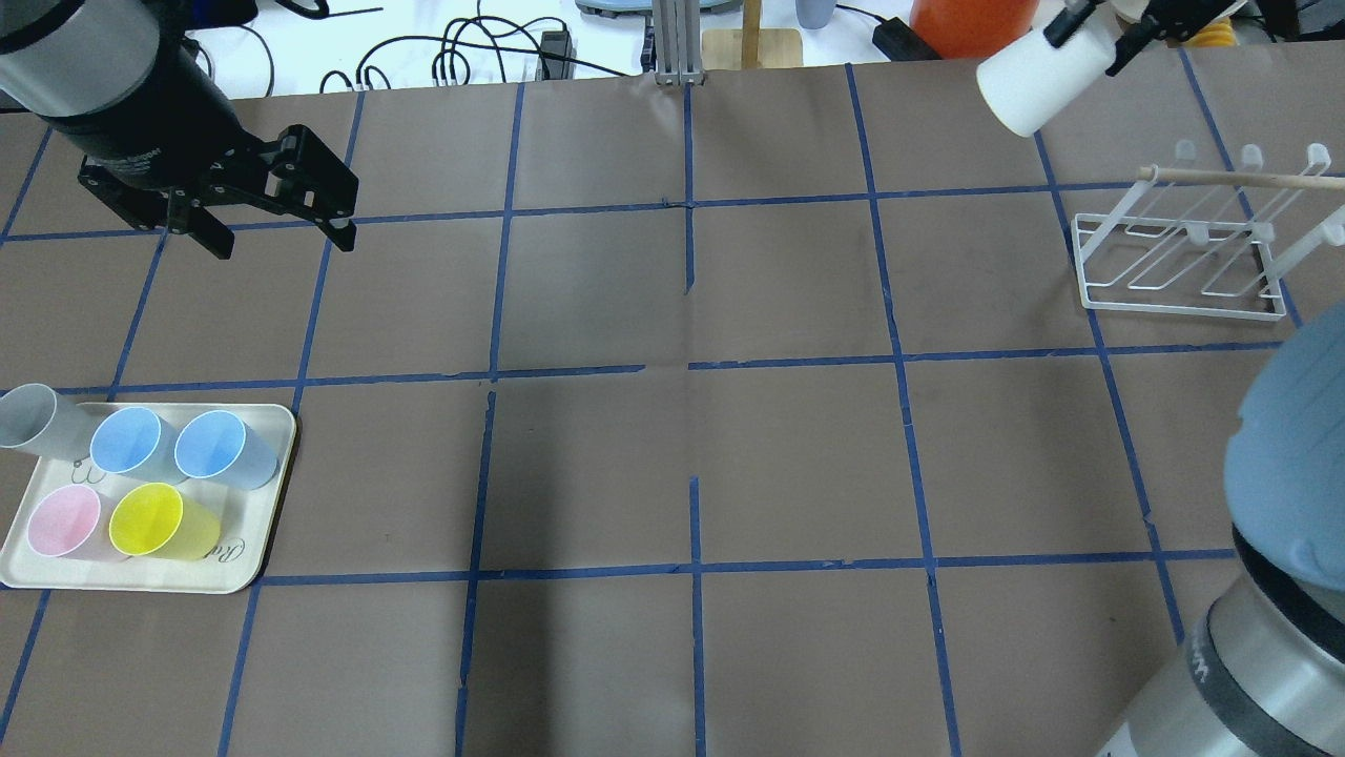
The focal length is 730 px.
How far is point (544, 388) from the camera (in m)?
0.880
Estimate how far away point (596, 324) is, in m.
0.912
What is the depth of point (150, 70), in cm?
36.2
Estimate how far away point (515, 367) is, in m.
0.900
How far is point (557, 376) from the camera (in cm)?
88.8
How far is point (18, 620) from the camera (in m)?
0.801
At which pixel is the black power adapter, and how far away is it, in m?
(555, 61), 1.179 m
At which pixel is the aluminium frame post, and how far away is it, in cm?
(677, 22), 96.8 cm
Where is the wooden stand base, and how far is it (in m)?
(749, 46), 1.132 m
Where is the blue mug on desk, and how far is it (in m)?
(812, 15), 1.191 m
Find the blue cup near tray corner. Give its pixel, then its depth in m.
(215, 445), 0.831 m
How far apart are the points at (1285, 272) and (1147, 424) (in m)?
0.254
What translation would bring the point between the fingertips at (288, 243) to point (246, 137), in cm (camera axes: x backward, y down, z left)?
9.8, -4.4, -2.8
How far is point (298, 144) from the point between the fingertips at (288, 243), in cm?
12.0
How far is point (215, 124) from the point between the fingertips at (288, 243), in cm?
13.3
